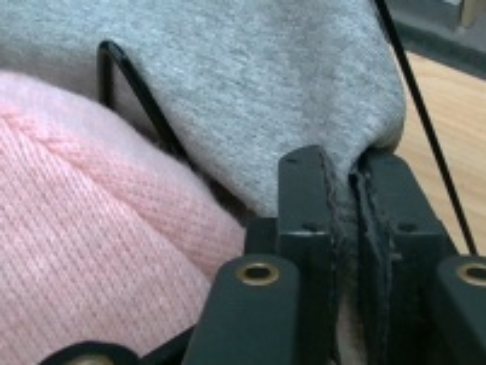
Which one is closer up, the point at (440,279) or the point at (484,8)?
the point at (440,279)
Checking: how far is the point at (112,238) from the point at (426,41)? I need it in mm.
1406 mm
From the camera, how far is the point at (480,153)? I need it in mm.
321 mm
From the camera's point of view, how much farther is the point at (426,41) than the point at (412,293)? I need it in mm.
1271 mm
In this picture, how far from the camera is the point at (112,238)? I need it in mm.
100 mm
